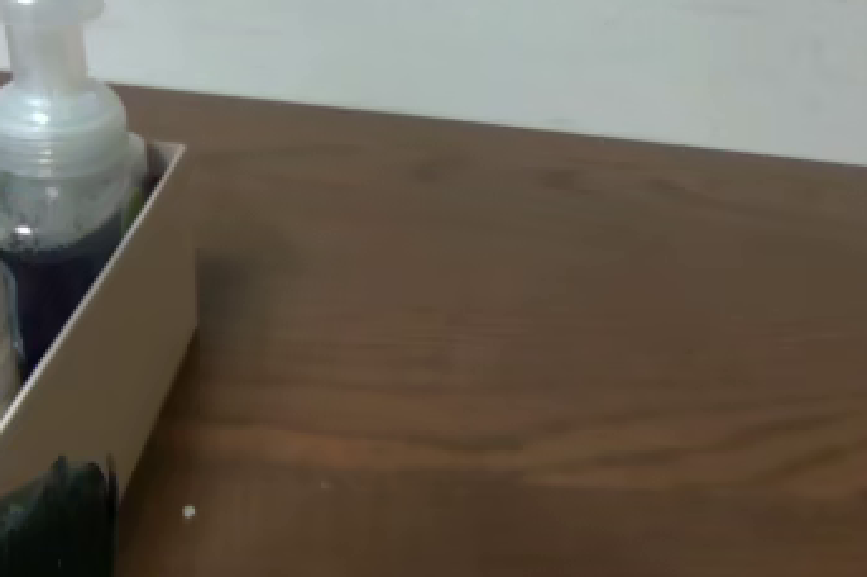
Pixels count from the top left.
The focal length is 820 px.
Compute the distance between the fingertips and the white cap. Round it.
23 centimetres in a straight line.
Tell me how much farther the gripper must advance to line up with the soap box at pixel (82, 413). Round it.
13 centimetres in the pointing direction.
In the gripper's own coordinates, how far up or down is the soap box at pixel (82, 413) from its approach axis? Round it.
The gripper should go 8 centimetres down.
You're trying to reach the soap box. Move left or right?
Left, I think.
